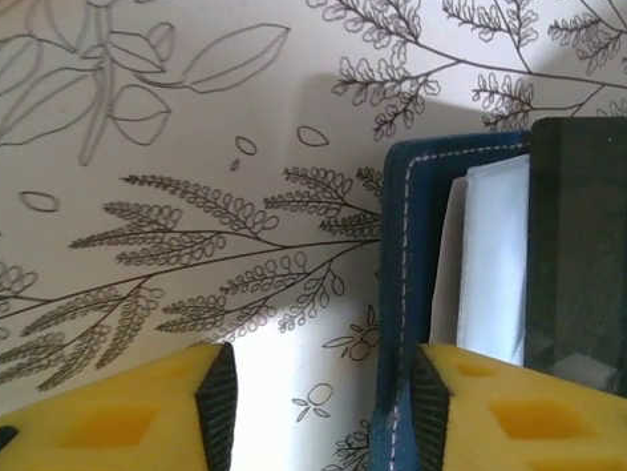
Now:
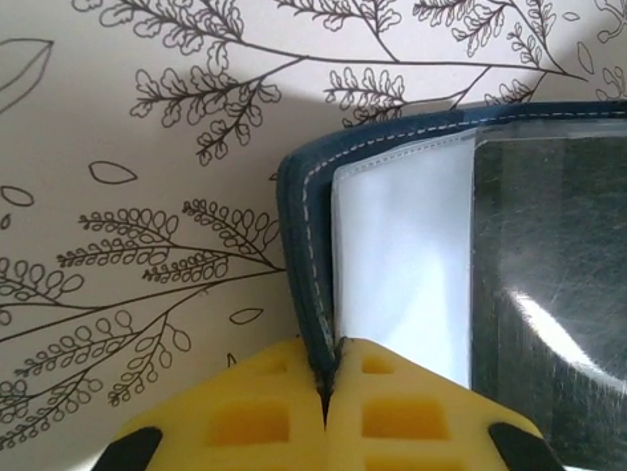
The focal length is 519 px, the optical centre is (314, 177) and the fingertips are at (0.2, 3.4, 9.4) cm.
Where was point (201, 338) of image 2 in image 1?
[352, 286]
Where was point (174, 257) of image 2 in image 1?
[344, 213]
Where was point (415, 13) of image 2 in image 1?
[549, 33]
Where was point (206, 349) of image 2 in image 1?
[354, 297]
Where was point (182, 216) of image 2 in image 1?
[355, 180]
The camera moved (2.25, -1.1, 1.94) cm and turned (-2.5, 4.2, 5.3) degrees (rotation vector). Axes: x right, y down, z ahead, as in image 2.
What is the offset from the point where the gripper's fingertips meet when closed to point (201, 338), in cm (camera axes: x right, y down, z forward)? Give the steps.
In image 1: (352, 286)
Lens distortion: small
Without the rotation = (352, 286) rotated by (2.5, -4.2, -5.3) degrees = (323, 260)
Parallax in x = 323 - 201 = 122 px
Pixels from centre = 323 - 314 = 9 px
Depth = (focal length * move right - pixels from centre * move ahead) / parallax = (519 * 2.25 - 9 * 1.94) / 122 = (1167.75 - 17.46) / 122 = 1150.29 / 122 = 9.4 cm
Right of the camera = (x - centre x) * depth / focal length = (201 - 314) * 9.4 / 519 = -2.0 cm
Down from the camera = (y - centre y) * depth / focal length = (338 - 177) * 9.4 / 519 = 2.9 cm
Offset = (right, down, depth) - fingertips = (-2.0, 2.9, 9.4) - (0.2, 3.4, 9.4) = (-2.2, -0.5, 0.0) cm
Between the fingers? maybe
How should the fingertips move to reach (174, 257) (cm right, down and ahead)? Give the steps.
In image 1: (344, 213)
Lens distortion: small
Without the rotation = (344, 213) rotated by (2.5, -4.2, -5.3) degrees = (308, 189)
Parallax in x = 308 - 174 = 134 px
Pixels from centre = 308 - 314 = -6 px
Depth = (focal length * move right - pixels from centre * move ahead) / parallax = (519 * 2.25 - (-6) * 1.94) / 134 = (1167.75 - (-11.64)) / 134 = 1179.39 / 134 = 8.8 cm
Right of the camera = (x - centre x) * depth / focal length = (174 - 314) * 8.8 / 519 = -2.4 cm
Down from the camera = (y - centre y) * depth / focal length = (257 - 177) * 8.8 / 519 = 1.4 cm
Offset = (right, down, depth) - fingertips = (-2.4, 1.4, 8.8) - (0.2, 3.4, 9.4) = (-2.6, -2.0, -0.6) cm
Between the fingers? no
